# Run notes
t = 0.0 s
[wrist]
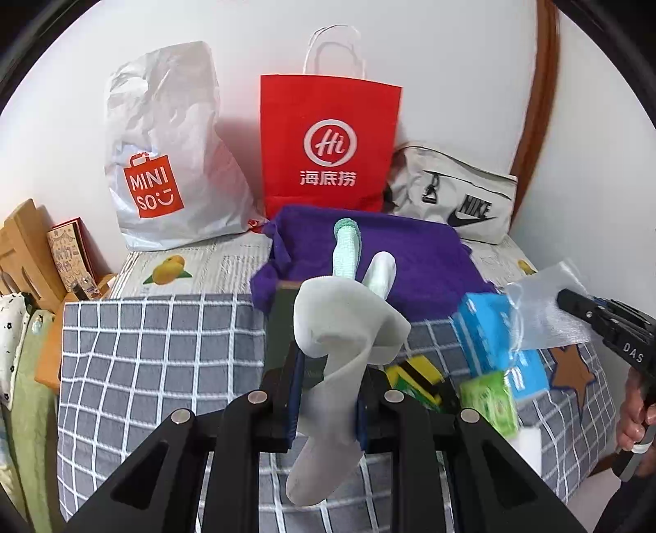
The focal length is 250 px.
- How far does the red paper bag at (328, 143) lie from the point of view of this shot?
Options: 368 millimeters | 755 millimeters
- 368 millimeters
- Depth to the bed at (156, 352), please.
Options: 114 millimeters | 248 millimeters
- 248 millimeters
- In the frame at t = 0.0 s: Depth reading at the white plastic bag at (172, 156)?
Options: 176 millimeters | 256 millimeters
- 256 millimeters
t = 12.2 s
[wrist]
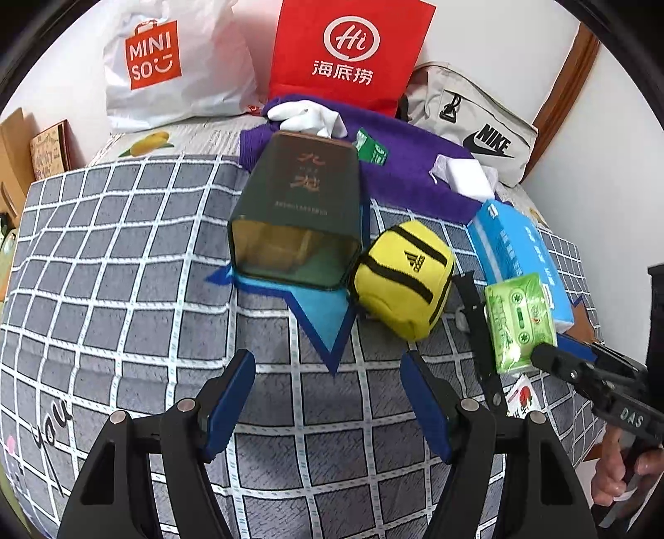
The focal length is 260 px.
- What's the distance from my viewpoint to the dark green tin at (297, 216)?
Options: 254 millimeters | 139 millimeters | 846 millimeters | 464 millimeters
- 139 millimeters
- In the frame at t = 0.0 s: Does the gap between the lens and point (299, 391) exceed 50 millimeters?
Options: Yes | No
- Yes
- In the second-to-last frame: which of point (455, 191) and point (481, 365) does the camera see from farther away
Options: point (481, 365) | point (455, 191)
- point (455, 191)
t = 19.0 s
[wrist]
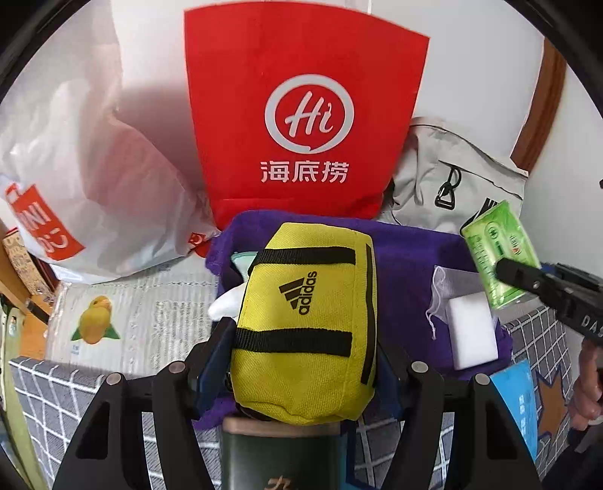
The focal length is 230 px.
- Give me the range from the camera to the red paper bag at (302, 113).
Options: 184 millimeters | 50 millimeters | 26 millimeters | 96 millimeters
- 184 millimeters
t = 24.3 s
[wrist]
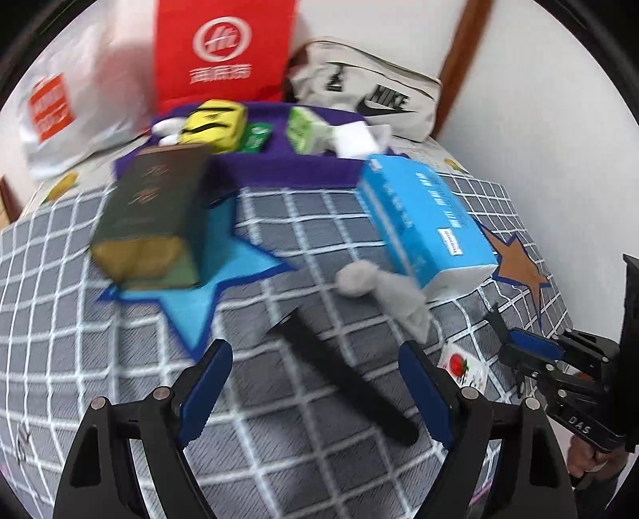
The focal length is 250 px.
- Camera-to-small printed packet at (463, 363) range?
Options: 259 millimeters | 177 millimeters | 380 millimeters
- 177 millimeters
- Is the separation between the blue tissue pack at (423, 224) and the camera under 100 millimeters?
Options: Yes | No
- No
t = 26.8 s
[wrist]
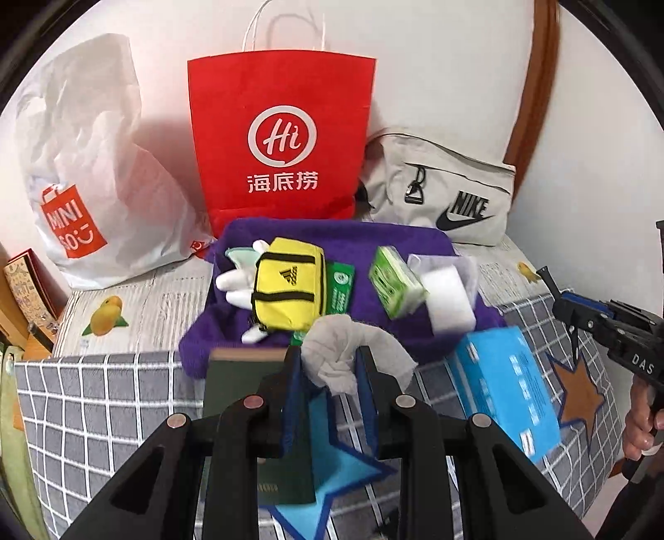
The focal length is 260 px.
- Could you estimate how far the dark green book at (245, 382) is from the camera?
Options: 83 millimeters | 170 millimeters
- 170 millimeters
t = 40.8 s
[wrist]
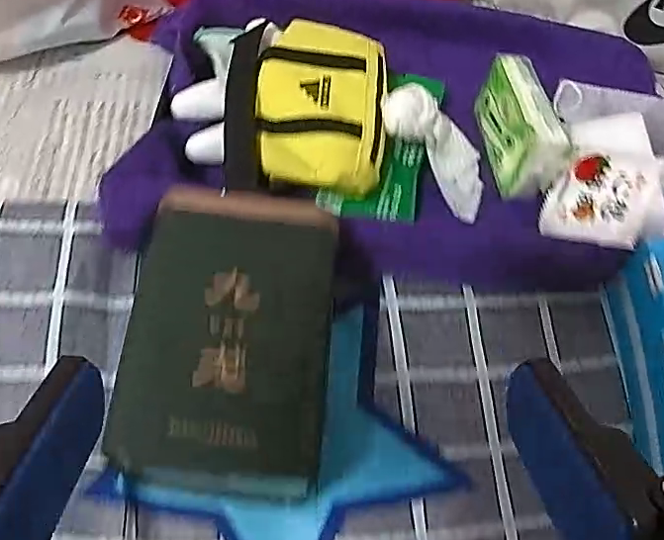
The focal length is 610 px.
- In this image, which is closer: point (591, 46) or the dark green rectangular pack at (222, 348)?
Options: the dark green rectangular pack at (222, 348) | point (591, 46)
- the dark green rectangular pack at (222, 348)
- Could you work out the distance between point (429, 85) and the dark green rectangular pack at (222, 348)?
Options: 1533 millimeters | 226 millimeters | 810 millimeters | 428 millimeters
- 226 millimeters
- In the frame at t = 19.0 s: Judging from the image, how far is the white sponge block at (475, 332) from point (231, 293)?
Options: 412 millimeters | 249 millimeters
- 249 millimeters
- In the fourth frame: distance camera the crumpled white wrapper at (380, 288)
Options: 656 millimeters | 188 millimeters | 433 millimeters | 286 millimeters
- 188 millimeters
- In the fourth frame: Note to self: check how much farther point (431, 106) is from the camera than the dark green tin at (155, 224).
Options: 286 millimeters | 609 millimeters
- 286 millimeters
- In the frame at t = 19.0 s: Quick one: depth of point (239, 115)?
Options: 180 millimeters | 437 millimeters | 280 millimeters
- 180 millimeters
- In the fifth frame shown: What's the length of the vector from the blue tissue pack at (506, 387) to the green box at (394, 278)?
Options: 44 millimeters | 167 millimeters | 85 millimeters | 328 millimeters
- 167 millimeters
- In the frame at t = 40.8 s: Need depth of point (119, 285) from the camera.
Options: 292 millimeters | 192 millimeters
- 292 millimeters
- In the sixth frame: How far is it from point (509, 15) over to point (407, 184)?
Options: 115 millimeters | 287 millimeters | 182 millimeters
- 182 millimeters
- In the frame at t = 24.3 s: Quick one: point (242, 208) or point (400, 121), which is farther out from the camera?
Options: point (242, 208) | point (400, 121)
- point (400, 121)
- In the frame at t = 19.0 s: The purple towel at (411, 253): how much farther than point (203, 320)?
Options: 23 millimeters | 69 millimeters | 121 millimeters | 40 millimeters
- 69 millimeters
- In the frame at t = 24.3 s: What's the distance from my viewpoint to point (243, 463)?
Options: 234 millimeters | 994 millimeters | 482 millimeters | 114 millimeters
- 114 millimeters
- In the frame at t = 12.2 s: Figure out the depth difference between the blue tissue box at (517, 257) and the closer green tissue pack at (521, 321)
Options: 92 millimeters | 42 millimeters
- 42 millimeters
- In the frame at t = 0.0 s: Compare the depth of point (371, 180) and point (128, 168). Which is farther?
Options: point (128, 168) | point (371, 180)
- point (371, 180)
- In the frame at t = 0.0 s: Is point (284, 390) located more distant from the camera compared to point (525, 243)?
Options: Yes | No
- No
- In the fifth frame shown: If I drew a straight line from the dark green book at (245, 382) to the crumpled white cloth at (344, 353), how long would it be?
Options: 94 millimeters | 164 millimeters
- 94 millimeters
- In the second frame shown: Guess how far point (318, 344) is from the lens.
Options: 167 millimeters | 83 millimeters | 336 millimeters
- 167 millimeters
